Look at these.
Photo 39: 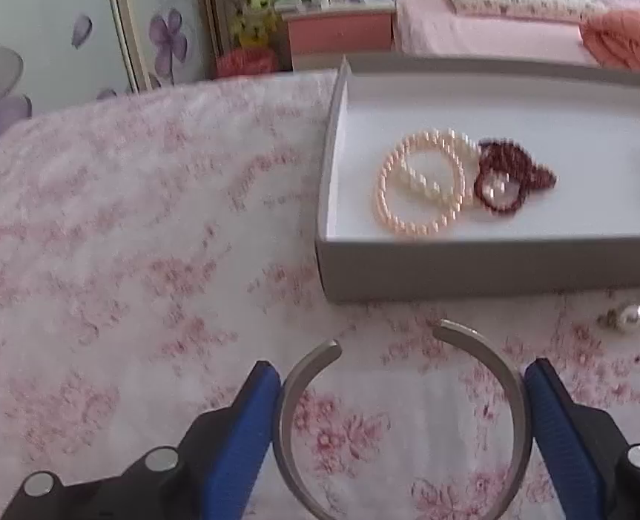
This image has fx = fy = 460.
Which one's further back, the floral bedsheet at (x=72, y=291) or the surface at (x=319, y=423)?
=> floral bedsheet at (x=72, y=291)
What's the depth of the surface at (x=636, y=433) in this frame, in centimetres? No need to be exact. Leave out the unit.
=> 13
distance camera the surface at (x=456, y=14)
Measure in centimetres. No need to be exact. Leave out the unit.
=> 148
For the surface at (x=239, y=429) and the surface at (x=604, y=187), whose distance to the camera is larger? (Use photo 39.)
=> surface at (x=604, y=187)
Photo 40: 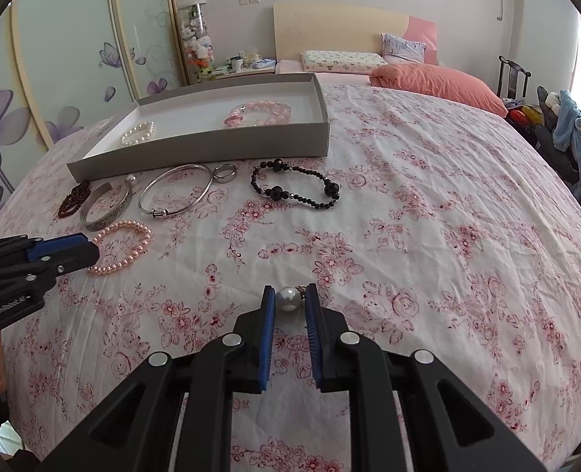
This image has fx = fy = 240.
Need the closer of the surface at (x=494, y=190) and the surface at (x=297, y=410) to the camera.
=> surface at (x=297, y=410)
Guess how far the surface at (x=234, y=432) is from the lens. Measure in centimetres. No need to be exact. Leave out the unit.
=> 8
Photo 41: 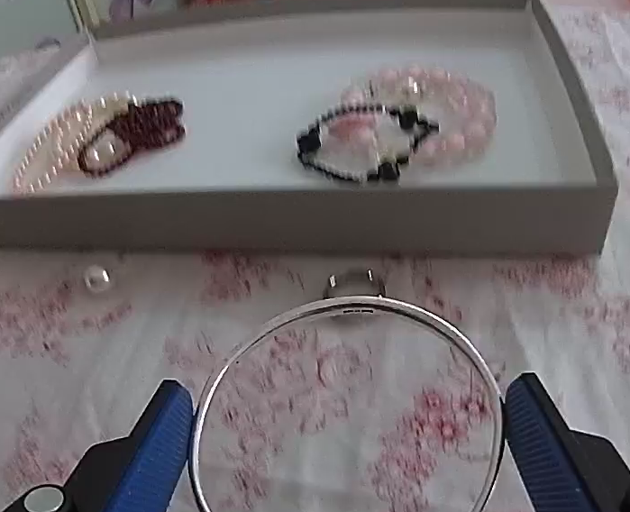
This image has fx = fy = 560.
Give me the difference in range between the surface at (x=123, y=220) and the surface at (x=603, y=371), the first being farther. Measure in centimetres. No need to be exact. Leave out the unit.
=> 6
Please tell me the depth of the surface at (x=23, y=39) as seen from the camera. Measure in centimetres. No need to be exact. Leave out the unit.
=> 125
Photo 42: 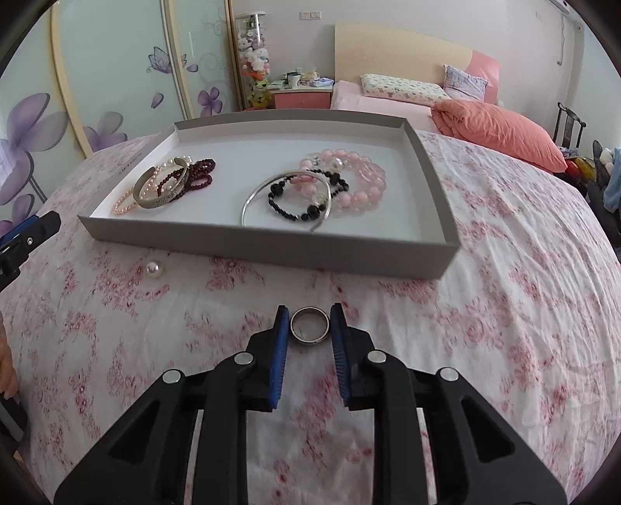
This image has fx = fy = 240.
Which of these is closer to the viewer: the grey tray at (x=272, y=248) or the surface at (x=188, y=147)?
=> grey tray at (x=272, y=248)
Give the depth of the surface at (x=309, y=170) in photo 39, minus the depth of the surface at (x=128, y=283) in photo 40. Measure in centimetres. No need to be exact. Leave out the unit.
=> 13
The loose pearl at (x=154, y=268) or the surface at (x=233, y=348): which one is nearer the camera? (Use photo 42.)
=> surface at (x=233, y=348)
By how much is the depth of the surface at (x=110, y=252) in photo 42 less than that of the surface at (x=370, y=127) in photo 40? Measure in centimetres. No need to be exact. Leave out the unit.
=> 9
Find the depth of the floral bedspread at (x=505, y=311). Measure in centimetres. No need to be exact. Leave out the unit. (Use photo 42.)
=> 12
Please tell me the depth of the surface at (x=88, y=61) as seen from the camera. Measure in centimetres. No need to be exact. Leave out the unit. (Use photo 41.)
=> 38
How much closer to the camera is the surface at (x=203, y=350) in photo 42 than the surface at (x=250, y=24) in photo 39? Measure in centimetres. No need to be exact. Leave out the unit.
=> 172
